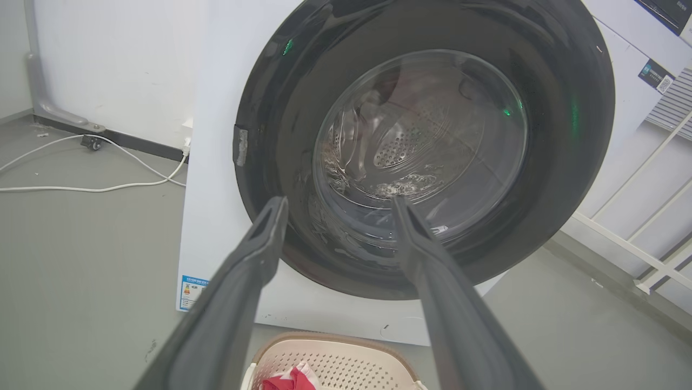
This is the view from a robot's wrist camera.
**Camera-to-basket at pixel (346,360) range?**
51.0 cm.

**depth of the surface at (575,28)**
26.8 cm.

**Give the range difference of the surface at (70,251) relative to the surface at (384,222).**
10.8 cm.

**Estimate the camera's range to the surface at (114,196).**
76.8 cm.

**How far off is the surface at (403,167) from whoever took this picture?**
44.8 cm.

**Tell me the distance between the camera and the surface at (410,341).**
66.4 cm.

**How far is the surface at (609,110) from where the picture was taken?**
30.6 cm.

